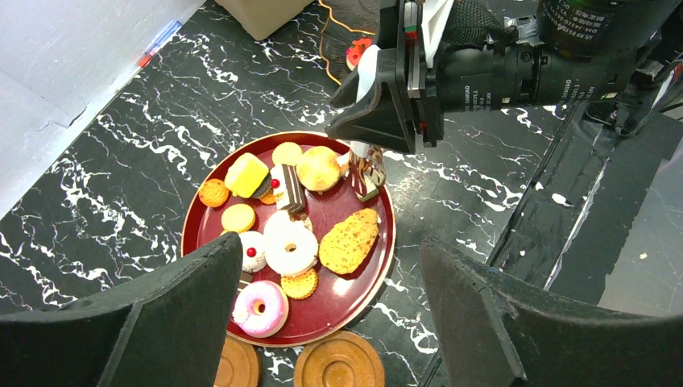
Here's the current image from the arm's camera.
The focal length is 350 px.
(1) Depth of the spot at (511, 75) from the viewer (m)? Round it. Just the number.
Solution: 0.21
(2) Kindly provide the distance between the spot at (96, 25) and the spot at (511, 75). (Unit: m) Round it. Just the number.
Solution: 0.70
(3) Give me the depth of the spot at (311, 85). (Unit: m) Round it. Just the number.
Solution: 0.59
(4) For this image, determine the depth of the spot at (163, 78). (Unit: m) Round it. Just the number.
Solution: 0.65
